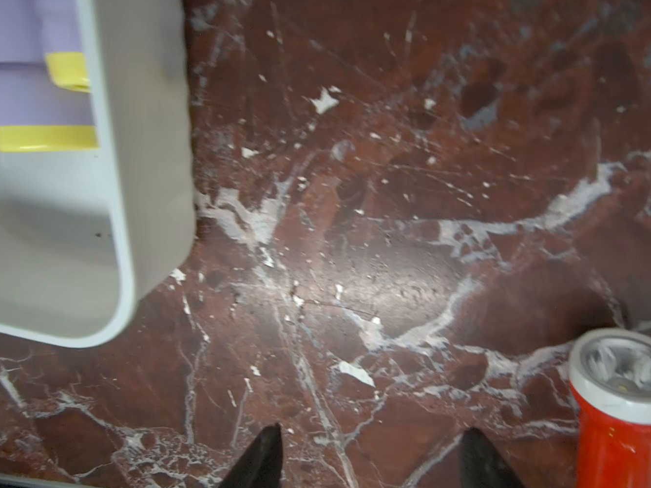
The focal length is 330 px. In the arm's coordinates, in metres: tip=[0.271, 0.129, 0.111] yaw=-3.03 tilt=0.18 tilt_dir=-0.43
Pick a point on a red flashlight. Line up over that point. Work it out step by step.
Red flashlight: at (630, 376)
Where the gripper would land: (398, 276)
Offset right in the picture ≈ 0.116 m
Offset up in the picture ≈ -0.026 m
Picture right, in the arm's axes = (cos(yaw), sin(yaw)) = (cos(-3.03), sin(-3.03)) = (-0.994, -0.111)
Picture up, in the arm's axes = (-sin(yaw), cos(yaw)) = (0.111, -0.994)
Move = offset right × picture right + offset up × picture up = 0.116 × (-0.994, -0.111) + (-0.026) × (0.111, -0.994) = (-0.118, 0.013) m
Target = tip + move = (0.271, 0.129) + (-0.118, 0.013) = (0.153, 0.142) m
Length of the move = √((-0.118)² + 0.013²) = 0.119 m
Already lined up (within 0.02 m)? 0.119 ≥ 0.02, so no
